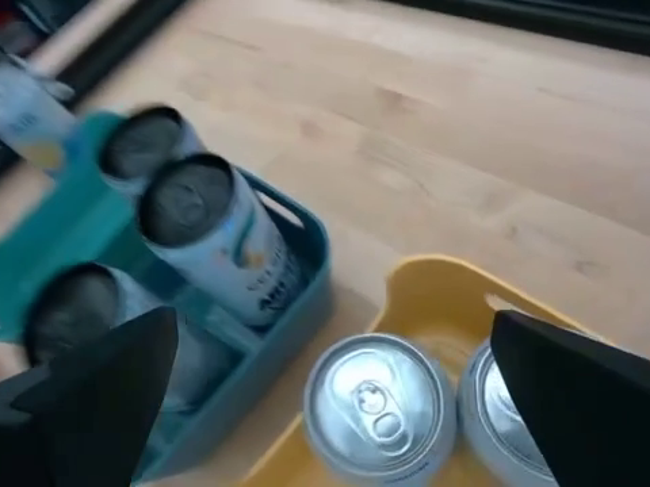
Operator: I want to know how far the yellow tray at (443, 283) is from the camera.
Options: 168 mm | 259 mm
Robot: 259 mm
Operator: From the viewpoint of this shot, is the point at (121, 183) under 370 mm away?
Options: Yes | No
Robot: Yes
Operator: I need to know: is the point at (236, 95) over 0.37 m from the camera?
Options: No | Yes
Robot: Yes
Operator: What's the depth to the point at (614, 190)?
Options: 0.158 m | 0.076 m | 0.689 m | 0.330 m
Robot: 0.330 m
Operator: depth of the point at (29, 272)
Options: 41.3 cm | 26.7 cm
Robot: 41.3 cm
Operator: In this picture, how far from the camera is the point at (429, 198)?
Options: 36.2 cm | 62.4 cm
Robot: 36.2 cm
